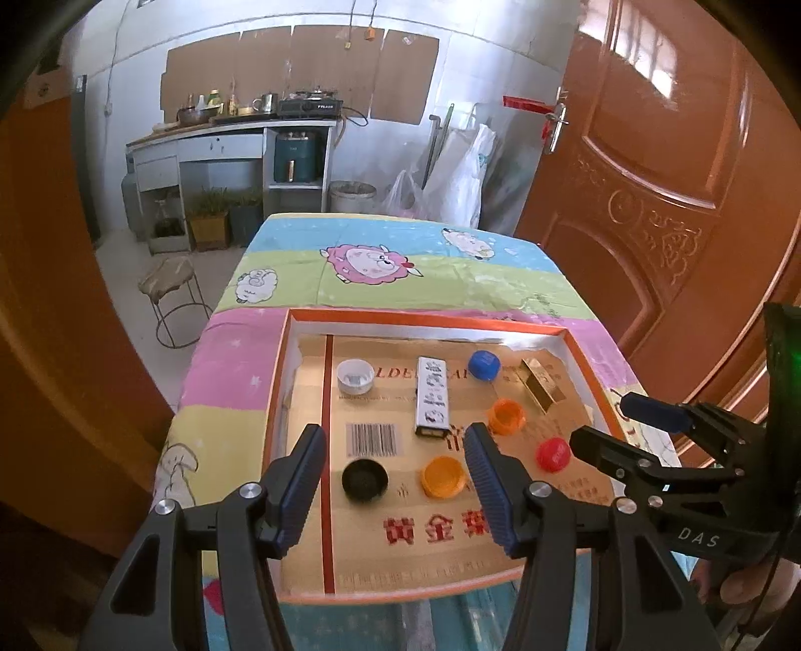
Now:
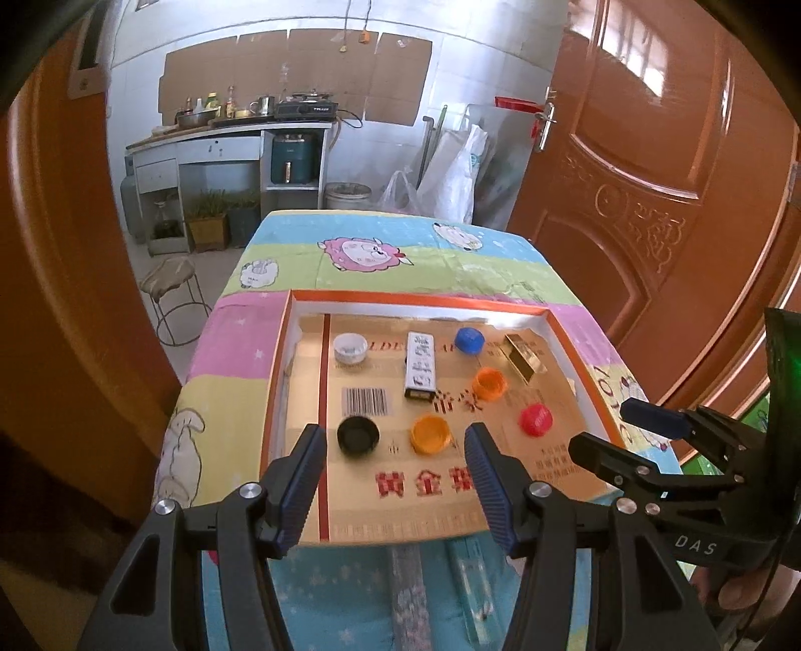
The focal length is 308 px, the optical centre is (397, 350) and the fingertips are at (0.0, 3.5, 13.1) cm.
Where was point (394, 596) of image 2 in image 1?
[403, 646]
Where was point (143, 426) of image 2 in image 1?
[131, 466]
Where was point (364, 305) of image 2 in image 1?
[369, 325]
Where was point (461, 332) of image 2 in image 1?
[476, 356]
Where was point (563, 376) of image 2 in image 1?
[581, 403]
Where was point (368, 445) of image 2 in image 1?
[375, 490]
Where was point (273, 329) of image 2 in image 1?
[271, 352]
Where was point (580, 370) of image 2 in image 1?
[598, 395]
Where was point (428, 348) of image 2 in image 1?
[440, 377]
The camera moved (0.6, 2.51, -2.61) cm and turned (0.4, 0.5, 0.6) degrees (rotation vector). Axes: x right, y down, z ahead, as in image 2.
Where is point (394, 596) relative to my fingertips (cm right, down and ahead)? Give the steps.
In image 1: (403, 646)
Lens distortion: too large to triangulate
Depth ≈ 13.7 cm
Right of the camera ≈ -0.2 cm
Down from the camera ≈ 14.4 cm
From the fingertips = (right, down, depth) - fingertips = (-0.2, 14.4, 13.7) - (0.0, 3.5, 13.1) = (-0.2, 10.9, 0.6) cm
Between the fingers? no
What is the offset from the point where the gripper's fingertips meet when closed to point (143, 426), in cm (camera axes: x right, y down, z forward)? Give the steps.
In image 1: (131, 466)
Lens distortion: too large to triangulate
Depth ≈ 16.3 cm
Right of the camera ≈ -18.6 cm
Down from the camera ≈ 5.6 cm
From the fingertips = (right, down, depth) - fingertips = (-18.6, 5.6, 16.3) - (0.0, 3.5, 13.1) = (-18.6, 2.1, 3.2) cm
Between the fingers? no
